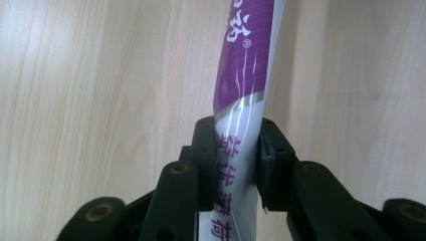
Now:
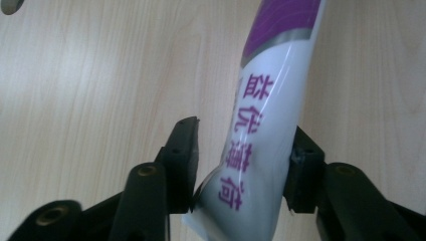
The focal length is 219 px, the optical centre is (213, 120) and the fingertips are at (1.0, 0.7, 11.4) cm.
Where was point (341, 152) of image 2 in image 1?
[306, 134]
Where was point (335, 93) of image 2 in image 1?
[305, 76]
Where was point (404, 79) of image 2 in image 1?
[370, 66]
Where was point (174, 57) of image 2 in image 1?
[140, 26]
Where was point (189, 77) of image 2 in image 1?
[157, 50]
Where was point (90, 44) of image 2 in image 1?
[39, 1]
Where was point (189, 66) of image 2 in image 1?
[157, 37]
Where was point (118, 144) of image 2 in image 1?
[77, 119]
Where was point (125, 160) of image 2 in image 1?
[85, 137]
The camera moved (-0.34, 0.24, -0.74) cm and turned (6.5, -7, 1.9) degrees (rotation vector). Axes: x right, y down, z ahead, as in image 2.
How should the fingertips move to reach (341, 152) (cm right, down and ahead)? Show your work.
Same point in image 1: (306, 134)
Lens distortion: small
With the camera's turn undone = (306, 134) rotated by (-6.5, 7, -1.9) degrees = (342, 157)
Shift in y = 157 - 152 = 5 px, too small to triangulate
Depth by eye ≈ 15.6 cm
Right of the camera = (x - centre x) × depth / focal length = (341 - 213) × 15.6 / 219 = 9.1 cm
Down from the camera = (y - centre y) × depth / focal length = (152 - 120) × 15.6 / 219 = 2.3 cm
From the fingertips = (right, down, depth) - fingertips = (9.1, 2.3, 15.6) - (1.0, 0.7, 11.4) = (8.1, 1.6, 4.2) cm
Would closing now pinch that exact spot? no
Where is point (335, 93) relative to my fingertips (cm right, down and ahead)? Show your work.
Same point in image 1: (305, 76)
Lens distortion: small
With the camera's turn undone = (305, 76) rotated by (-6.5, 7, -1.9) degrees = (335, 96)
Shift in y = 96 - 93 = 3 px, too small to triangulate
Depth by eye ≈ 16.2 cm
Right of the camera = (x - centre x) × depth / focal length = (335 - 213) × 16.2 / 219 = 9.0 cm
Down from the camera = (y - centre y) × depth / focal length = (93 - 120) × 16.2 / 219 = -2.0 cm
From the fingertips = (right, down, depth) - fingertips = (9.0, -2.0, 16.2) - (1.0, 0.7, 11.4) = (8.0, -2.7, 4.8) cm
Would closing now pinch that exact spot? no
